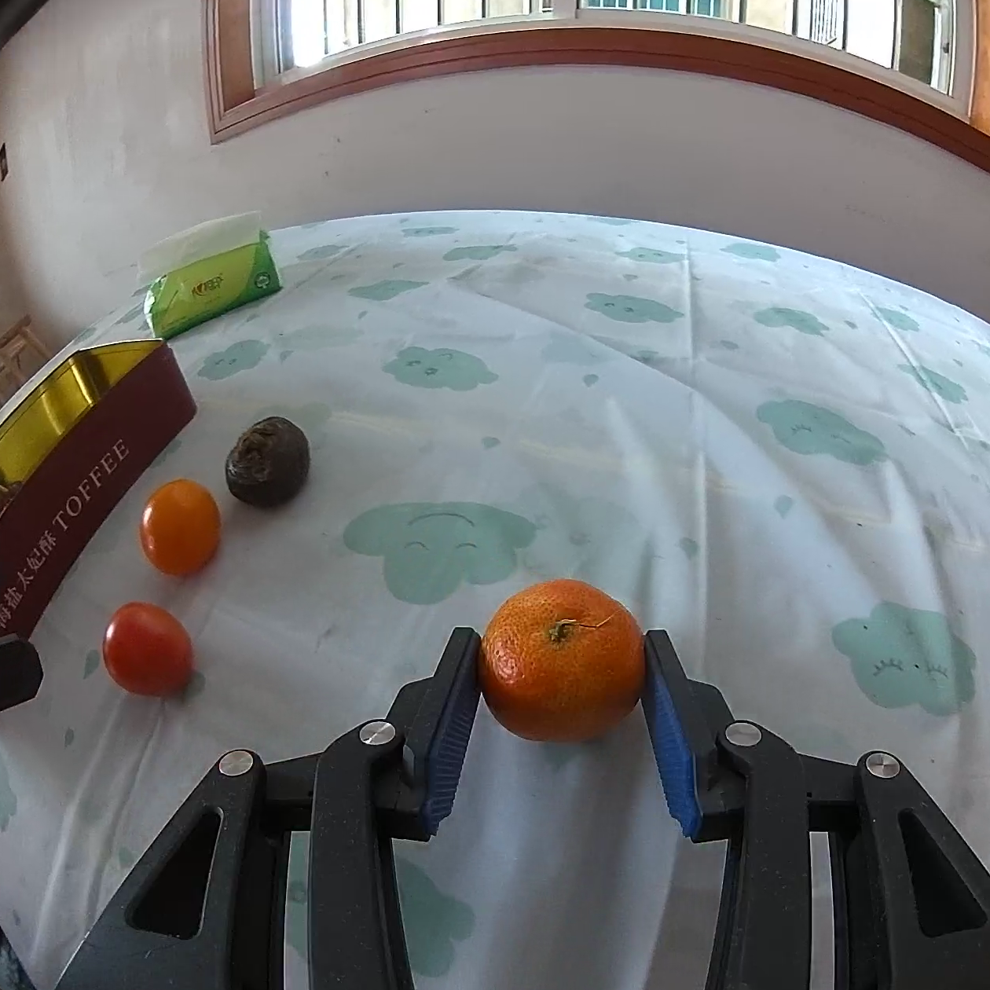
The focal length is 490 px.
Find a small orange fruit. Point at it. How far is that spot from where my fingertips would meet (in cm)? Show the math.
Where the fingertips would meet: at (561, 648), depth ≈ 12.9 cm
Small orange fruit: at (562, 651), depth ≈ 9.9 cm
Forward = object depth − fingertip depth = 9.9 − 12.9 = -3.0 cm
Right of the fingertips ≈ 0.0 cm
Down from the fingertips ≈ -0.8 cm
Total distance = √(forward² + right² + down²) = √((-3.0)² + 0.0² + (-0.8)²) = 3.1 cm
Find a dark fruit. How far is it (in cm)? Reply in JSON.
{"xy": [269, 460], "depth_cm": 16.8}
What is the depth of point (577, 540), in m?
0.167
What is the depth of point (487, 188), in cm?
66.4
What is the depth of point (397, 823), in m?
0.066
